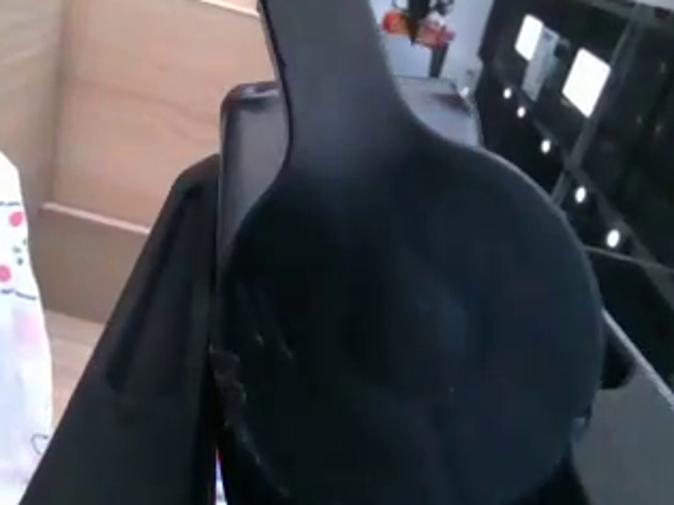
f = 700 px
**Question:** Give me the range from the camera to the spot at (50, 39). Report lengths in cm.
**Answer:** 67.4 cm.

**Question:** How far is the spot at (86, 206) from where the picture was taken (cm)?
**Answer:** 78.8 cm.

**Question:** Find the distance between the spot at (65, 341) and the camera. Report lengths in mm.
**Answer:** 785 mm.

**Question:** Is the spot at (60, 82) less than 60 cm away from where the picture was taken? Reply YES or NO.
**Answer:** NO.

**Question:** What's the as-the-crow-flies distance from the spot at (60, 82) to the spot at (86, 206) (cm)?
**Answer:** 14.5 cm.

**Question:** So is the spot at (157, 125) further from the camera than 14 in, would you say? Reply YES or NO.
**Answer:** YES.

